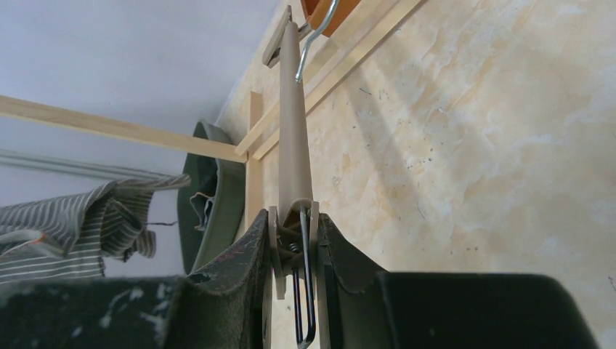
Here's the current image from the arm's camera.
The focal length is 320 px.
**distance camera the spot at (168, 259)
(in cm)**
It's about 88.7 centimetres away.

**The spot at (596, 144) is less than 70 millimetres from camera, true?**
No

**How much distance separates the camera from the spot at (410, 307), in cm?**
3.7 centimetres from the camera.

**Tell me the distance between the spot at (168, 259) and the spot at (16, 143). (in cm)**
approx 48.8 centimetres

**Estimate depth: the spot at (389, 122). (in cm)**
Depth: 29.3 centimetres.

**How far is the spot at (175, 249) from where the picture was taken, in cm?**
About 91.3 centimetres from the camera.

